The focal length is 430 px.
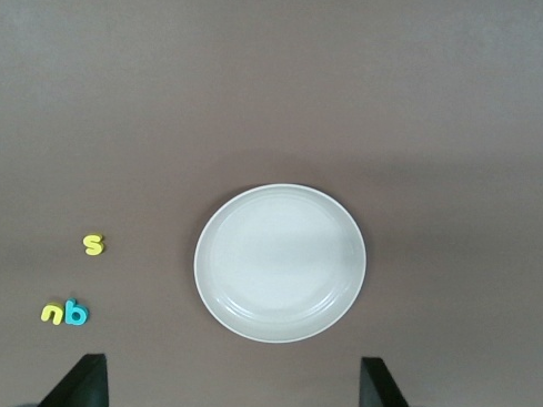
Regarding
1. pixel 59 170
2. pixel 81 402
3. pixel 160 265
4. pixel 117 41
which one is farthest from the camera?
pixel 160 265

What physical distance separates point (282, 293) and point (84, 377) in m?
0.404

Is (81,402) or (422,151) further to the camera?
(422,151)

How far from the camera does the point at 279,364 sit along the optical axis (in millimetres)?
552

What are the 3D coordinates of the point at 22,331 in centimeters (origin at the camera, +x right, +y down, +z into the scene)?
(-30.6, 15.7, 51.8)

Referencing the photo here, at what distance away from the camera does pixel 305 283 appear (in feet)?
1.710

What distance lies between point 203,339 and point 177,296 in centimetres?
6.8

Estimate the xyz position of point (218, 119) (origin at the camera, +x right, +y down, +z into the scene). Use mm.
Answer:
(-58, -92, 468)

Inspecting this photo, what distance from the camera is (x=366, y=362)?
0.143 meters

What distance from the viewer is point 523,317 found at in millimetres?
554

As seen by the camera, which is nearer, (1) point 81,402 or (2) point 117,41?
(1) point 81,402

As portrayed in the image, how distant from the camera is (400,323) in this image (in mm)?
547

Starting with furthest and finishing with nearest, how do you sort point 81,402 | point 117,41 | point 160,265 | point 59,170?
point 160,265 > point 59,170 > point 117,41 > point 81,402

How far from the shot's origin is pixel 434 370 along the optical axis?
0.568 meters

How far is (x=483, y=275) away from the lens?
535mm

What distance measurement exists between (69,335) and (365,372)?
48.9cm

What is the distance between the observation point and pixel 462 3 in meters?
0.454

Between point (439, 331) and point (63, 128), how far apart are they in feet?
1.684

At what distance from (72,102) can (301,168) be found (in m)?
0.256

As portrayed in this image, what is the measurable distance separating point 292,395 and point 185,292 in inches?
8.03

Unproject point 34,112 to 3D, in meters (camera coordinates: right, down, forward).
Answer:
(-0.252, -0.097, 0.453)

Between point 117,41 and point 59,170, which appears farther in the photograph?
point 59,170

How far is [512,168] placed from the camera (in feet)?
1.648
